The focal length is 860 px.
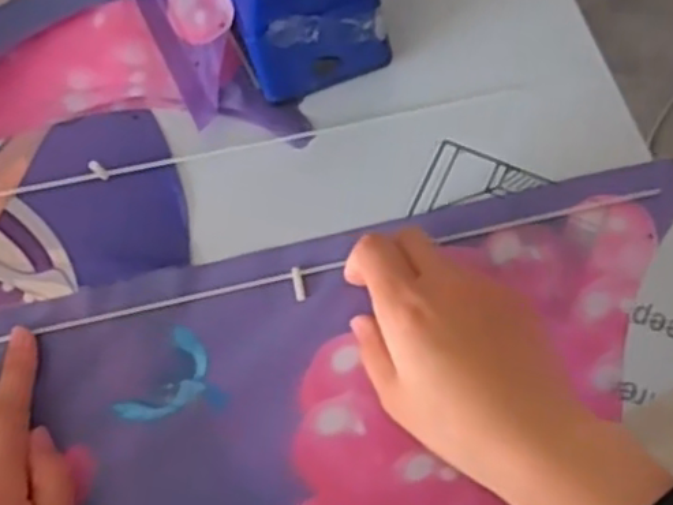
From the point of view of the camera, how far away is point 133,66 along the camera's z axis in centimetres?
47.0

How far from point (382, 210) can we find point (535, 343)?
12.3cm

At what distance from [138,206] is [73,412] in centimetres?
10.9

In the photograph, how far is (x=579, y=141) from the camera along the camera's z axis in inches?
17.23

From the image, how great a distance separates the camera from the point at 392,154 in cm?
45.0

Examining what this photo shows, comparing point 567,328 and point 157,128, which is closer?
point 567,328

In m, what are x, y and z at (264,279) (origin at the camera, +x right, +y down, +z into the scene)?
(-0.037, 0.014, 0.440)

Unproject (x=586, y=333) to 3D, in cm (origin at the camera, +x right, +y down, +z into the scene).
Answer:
(12.1, 3.9, 41.1)

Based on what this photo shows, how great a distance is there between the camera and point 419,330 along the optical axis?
34.6cm

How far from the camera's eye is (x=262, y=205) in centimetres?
45.0

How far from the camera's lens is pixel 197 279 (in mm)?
443

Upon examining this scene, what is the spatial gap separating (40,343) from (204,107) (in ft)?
0.483

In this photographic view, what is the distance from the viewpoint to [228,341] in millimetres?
431

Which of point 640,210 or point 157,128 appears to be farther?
point 157,128

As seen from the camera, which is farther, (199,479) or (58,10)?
(58,10)

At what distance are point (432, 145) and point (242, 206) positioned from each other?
0.104m

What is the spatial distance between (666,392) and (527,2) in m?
0.217

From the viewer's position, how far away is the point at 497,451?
33.2 cm

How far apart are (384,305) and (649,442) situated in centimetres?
14.8

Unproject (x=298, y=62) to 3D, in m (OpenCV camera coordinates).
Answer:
(-0.019, -0.096, 0.436)

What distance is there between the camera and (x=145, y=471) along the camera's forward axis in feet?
1.371
